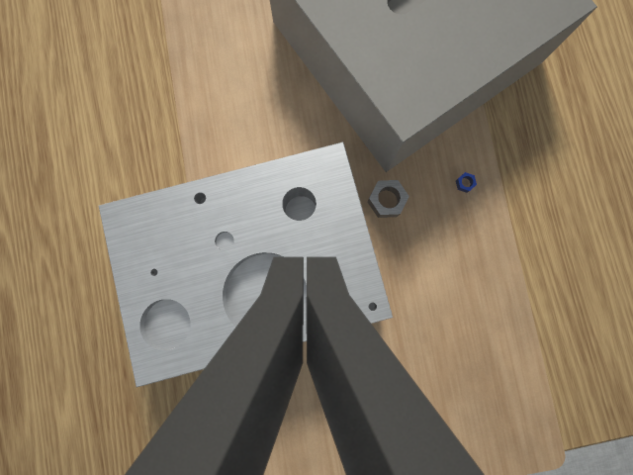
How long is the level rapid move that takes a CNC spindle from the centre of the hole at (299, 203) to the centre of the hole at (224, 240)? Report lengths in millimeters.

53

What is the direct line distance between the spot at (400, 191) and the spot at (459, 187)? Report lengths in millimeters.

48

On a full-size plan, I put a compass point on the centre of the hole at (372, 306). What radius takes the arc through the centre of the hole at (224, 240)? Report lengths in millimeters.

103

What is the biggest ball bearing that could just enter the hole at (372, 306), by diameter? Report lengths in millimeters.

5

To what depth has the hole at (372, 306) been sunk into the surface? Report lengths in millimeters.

10

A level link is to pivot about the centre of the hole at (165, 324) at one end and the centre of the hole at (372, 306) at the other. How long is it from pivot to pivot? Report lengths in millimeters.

130

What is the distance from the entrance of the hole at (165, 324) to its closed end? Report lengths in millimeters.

8

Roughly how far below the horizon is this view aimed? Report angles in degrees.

83

